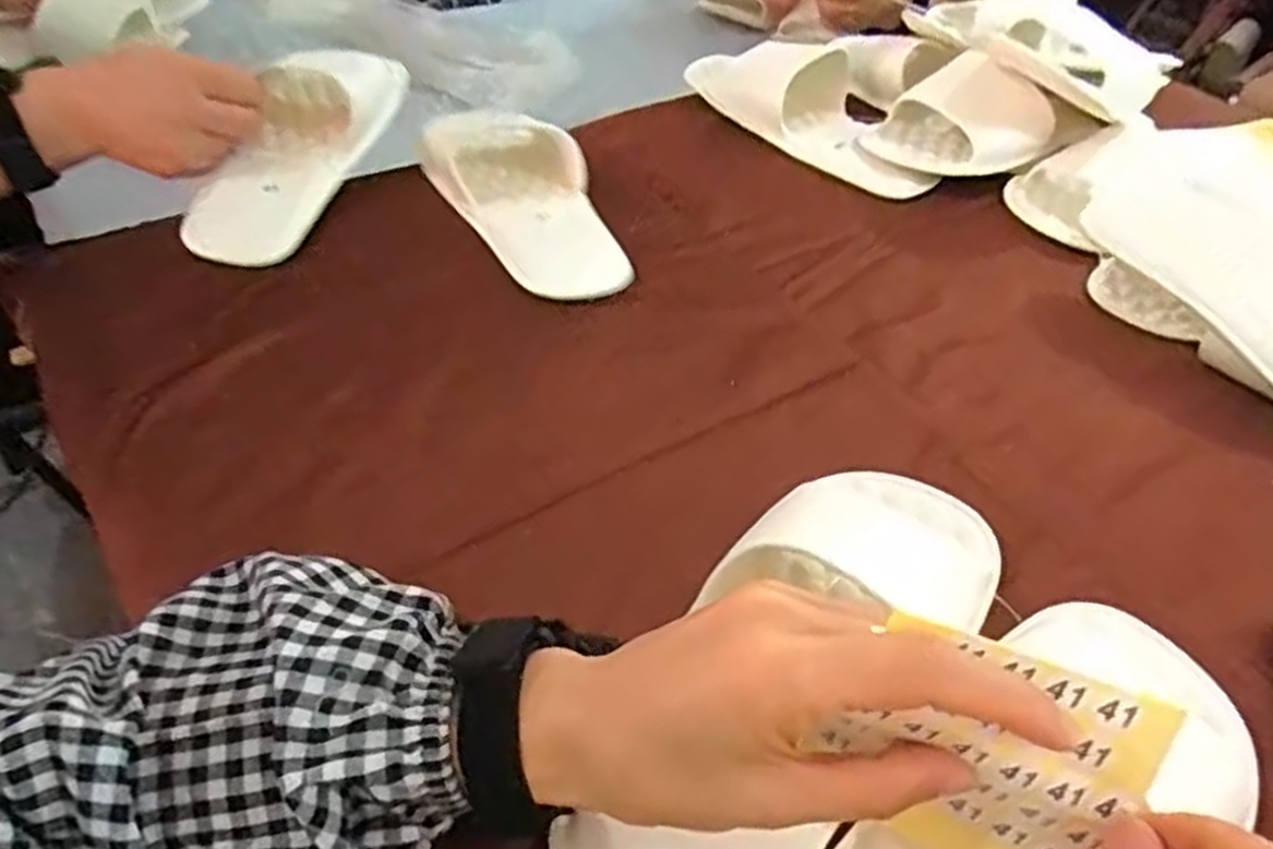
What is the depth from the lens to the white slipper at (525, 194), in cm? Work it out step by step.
Edge pixels: (457, 113), (614, 295)
Real size parallel to the image plane ≈ 16.9 cm
Size in the image = √((614 - 457)² + (295 - 113)²) = 240 px
Focal length ≈ 870 px
Depth = focal length × real size / size in the image = 870 × 16.9 / 240 = 61.3 cm
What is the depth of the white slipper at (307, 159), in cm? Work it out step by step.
Edge pixels: (363, 52), (208, 261)
Real size parallel to the image plane ≈ 18.2 cm
Size in the image = √((363 - 208)² + (261 - 52)²) = 260 px
Depth = focal length × real size / size in the image = 870 × 18.2 / 260 = 60.9 cm
